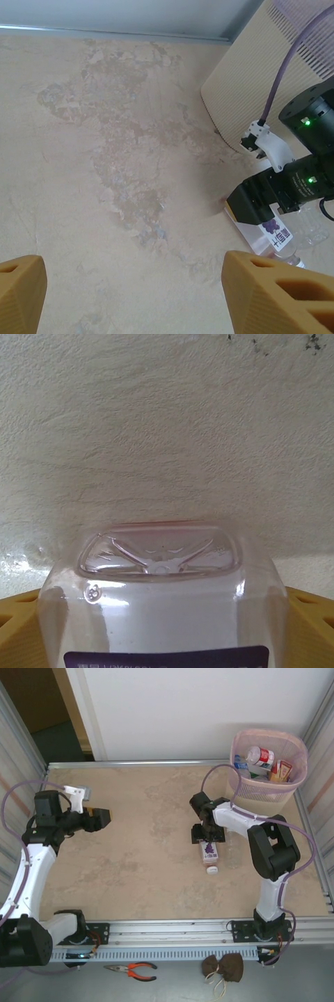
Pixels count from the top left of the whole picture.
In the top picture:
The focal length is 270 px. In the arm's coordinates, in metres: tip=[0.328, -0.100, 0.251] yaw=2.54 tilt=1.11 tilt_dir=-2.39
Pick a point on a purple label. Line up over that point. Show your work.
Purple label: pixel (278, 237)
Going straight down, the gripper lands at: (38, 320)
Offset right in the picture ≈ 0.334 m
Offset up in the picture ≈ 0.124 m
Picture right, in the arm's axes = (cos(yaw), sin(yaw)) = (cos(2.54), sin(2.54)) = (-0.824, 0.566)
Picture up, in the arm's axes = (-sin(yaw), cos(yaw)) = (-0.566, -0.824)
Move = offset right × picture right + offset up × picture up = 0.334 × (-0.824, 0.566) + 0.124 × (-0.566, -0.824) = (-0.345, 0.087) m
Target = tip + move = (0.328, -0.100) + (-0.345, 0.087) = (-0.017, -0.013) m
Length of the move = √((-0.345)² + 0.087²) = 0.356 m
Already lined up (within 0.02 m)? 0.356 ≥ 0.02, so no
